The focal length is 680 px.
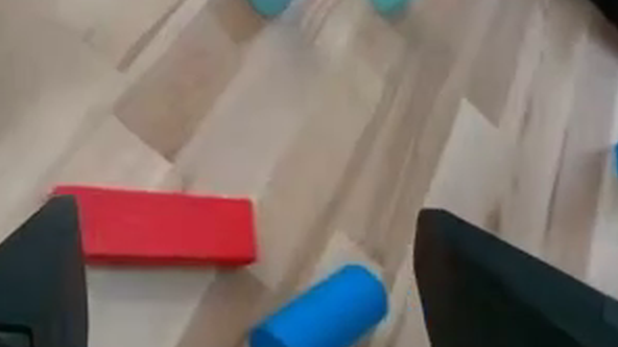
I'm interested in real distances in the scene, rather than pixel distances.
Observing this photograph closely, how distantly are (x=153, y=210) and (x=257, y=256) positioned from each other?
61mm

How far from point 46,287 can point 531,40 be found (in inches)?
19.47

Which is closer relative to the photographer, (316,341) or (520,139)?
(316,341)

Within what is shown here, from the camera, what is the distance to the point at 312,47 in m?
0.383

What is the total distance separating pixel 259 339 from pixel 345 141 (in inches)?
4.97

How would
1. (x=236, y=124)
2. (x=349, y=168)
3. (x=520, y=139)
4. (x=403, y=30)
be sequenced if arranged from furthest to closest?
(x=520, y=139), (x=403, y=30), (x=349, y=168), (x=236, y=124)

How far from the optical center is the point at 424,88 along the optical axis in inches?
16.82

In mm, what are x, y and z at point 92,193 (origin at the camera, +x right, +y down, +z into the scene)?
(-87, 8, 267)

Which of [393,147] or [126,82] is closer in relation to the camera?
[126,82]

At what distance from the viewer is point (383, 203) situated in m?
0.375

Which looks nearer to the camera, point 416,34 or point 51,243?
point 51,243

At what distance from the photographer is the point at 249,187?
0.328m

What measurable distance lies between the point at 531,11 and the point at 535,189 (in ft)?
0.503

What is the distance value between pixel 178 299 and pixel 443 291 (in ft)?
0.667

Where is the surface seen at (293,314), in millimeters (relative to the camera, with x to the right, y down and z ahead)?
(-8, 60, 297)

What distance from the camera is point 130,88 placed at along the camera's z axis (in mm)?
306

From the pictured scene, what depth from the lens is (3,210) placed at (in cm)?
25.7

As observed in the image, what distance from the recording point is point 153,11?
32.7cm

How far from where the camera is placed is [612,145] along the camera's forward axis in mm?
528

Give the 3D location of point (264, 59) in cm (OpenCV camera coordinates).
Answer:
(-2.5, -6.1, 35.9)

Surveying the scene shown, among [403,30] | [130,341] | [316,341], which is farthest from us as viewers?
[403,30]

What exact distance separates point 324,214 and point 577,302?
0.882ft

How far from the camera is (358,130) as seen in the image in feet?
1.255
